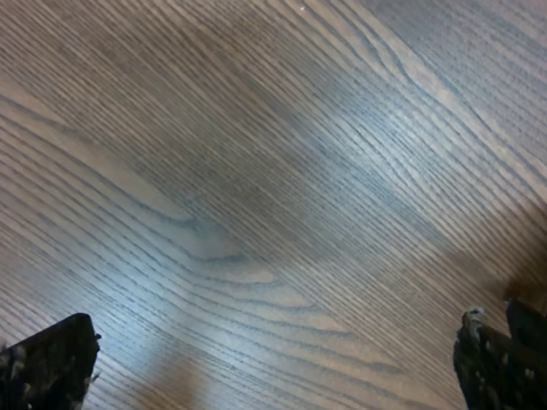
* **the surface at (299, 54) camera distance:** 21.7 centimeters.
* **the surface at (148, 124) observed depth:** 22.7 centimeters.
* **Euclidean the surface at (474, 231)–the surface at (299, 54):** 15.9 centimeters.
* **the surface at (304, 377) observed depth:** 26.4 centimeters.
* **sensor-to-surface at (464, 243) distance:** 24.1 centimeters.
